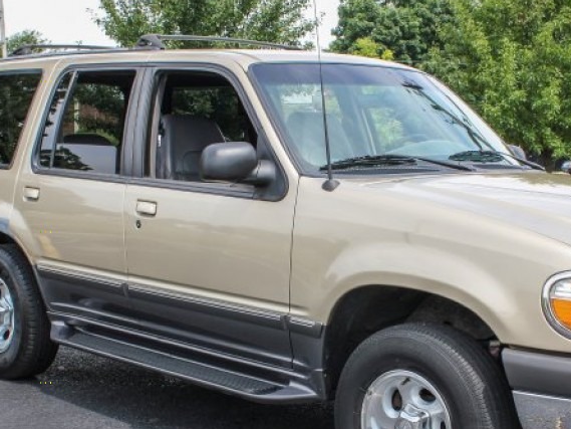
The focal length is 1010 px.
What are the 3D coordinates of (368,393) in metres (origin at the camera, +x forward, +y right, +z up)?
(4.21, 0.35, -0.75)

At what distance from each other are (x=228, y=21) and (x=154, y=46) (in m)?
16.3

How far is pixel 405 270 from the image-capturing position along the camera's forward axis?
4056 millimetres

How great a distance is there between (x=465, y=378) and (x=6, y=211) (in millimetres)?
3516

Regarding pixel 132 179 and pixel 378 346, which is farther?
pixel 132 179

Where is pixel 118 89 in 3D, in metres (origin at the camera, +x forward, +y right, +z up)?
(5.77, -0.93, 0.70)

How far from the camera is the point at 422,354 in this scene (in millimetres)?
3934

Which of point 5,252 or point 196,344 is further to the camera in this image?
point 5,252

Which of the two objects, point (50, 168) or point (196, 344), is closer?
point (196, 344)

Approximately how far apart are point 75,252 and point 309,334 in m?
1.87

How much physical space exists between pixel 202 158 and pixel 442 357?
4.75ft

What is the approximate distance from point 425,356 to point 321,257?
73 cm

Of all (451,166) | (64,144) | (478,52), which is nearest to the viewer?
(451,166)

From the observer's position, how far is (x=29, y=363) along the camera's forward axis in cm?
640

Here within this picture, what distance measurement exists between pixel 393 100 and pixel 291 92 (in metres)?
0.62

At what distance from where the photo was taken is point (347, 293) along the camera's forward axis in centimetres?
433

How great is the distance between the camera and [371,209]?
4.27 m

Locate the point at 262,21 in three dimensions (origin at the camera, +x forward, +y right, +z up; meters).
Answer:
(22.01, -0.49, 4.15)

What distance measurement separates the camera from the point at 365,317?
451 cm

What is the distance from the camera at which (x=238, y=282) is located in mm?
4781

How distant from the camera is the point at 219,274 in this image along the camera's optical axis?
16.0 ft

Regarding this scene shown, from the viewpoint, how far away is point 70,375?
6.76 metres

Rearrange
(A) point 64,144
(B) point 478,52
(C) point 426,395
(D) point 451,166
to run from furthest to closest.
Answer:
(B) point 478,52, (A) point 64,144, (D) point 451,166, (C) point 426,395
